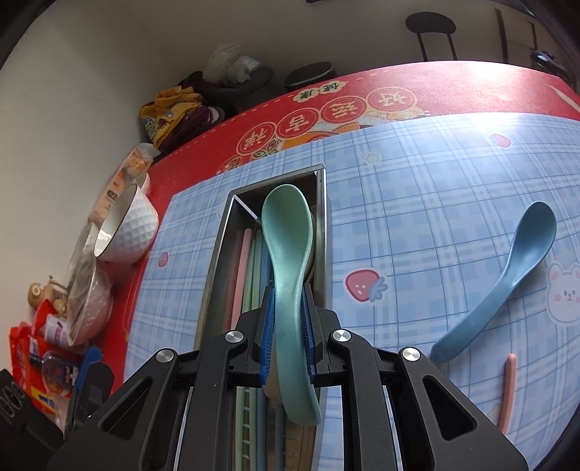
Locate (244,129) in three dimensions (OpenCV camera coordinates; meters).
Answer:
(-0.075, -0.202, 0.369)

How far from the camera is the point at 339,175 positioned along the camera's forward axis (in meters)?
0.212

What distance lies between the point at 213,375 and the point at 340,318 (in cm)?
10.9

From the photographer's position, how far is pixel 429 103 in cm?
20.5

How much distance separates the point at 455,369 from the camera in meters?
0.092

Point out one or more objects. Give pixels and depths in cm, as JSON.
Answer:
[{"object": "steel tray", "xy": [217, 261], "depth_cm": 17.2}, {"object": "blue plaid mat", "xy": [435, 202], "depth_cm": 15.2}]

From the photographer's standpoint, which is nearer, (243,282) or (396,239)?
(396,239)

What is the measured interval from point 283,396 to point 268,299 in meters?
0.049

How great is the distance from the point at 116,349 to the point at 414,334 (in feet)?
1.297

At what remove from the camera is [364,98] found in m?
0.265

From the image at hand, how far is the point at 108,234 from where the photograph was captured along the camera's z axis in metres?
0.339

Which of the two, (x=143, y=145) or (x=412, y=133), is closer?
(x=412, y=133)

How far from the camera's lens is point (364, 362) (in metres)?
0.063

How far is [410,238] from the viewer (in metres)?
0.150

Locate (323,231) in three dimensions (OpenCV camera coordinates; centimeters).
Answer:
(2.4, -0.6, 14.0)

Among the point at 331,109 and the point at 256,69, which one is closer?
the point at 331,109

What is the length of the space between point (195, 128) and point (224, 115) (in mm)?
164

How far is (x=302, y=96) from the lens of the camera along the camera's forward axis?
34.4 cm
